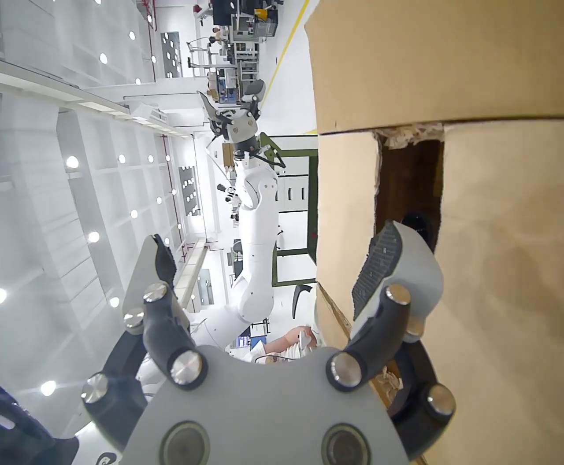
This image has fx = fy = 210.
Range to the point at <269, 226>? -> 0.52 meters.
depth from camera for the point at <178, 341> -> 0.06 meters.
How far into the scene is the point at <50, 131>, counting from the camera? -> 3.78 meters.
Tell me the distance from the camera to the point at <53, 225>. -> 3.85 meters.
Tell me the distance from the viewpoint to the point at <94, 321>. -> 4.42 meters.
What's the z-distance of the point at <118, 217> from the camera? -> 5.24 meters.
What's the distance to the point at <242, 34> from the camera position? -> 3.46 meters.
